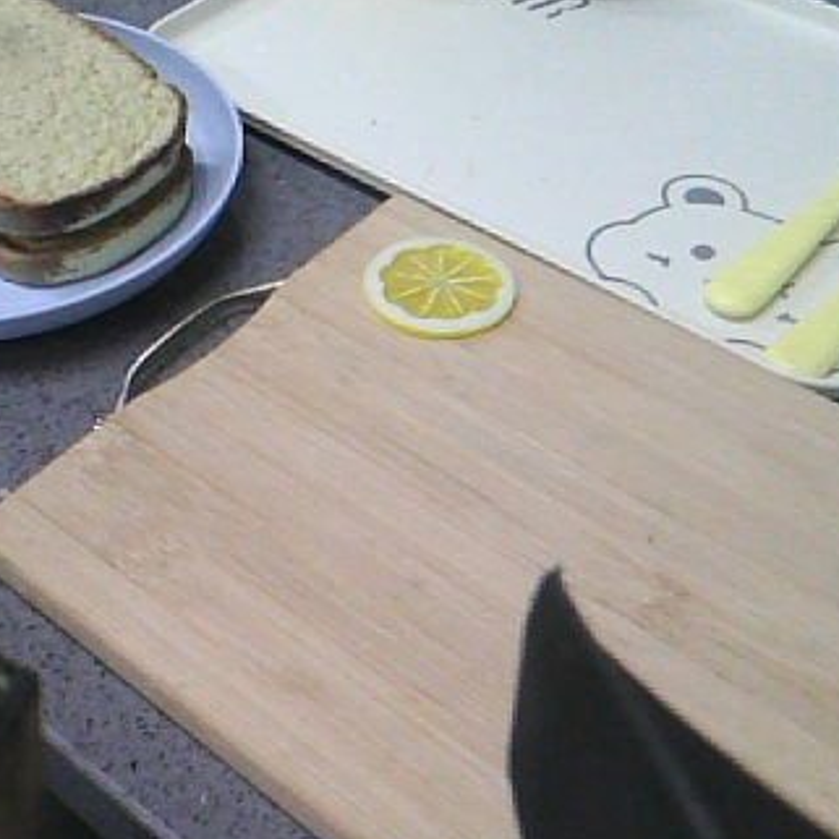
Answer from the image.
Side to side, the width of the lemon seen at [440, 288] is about 0.058 metres.
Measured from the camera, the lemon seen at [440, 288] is 0.493 metres away.
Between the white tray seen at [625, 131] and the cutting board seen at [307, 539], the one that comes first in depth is the cutting board.
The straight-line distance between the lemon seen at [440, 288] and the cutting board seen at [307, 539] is 0.130 metres.
